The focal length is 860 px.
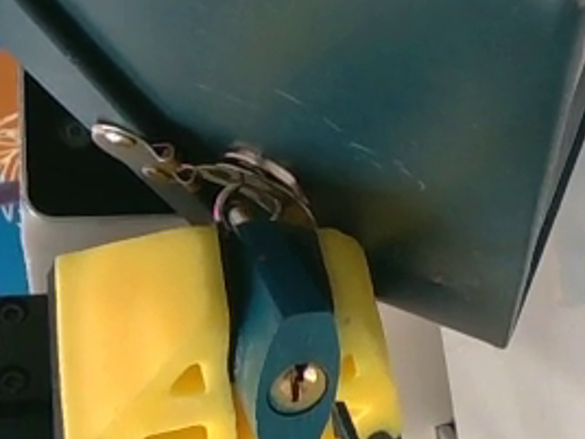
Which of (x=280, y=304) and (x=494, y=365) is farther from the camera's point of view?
(x=494, y=365)

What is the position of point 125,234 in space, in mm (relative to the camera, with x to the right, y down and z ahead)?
(-38, 3, 202)

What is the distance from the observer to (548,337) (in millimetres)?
380

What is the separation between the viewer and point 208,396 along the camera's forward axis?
4.79 inches

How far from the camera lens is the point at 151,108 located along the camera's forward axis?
0.11 meters

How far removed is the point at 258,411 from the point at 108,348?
0.081 ft

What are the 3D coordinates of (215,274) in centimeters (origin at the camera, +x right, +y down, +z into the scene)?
(-1.1, 0.8, 12.1)

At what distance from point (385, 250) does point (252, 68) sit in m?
0.06

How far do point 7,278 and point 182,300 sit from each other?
1.975 feet

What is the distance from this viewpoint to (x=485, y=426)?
1.768 ft

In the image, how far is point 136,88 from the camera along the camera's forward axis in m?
0.11

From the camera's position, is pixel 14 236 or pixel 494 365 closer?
pixel 494 365

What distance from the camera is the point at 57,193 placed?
19.6 cm

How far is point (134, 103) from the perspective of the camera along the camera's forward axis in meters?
0.11

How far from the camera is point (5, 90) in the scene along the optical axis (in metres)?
0.67

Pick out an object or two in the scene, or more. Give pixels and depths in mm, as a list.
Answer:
- padlock [282,352]: 111 mm

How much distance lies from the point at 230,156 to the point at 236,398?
35mm
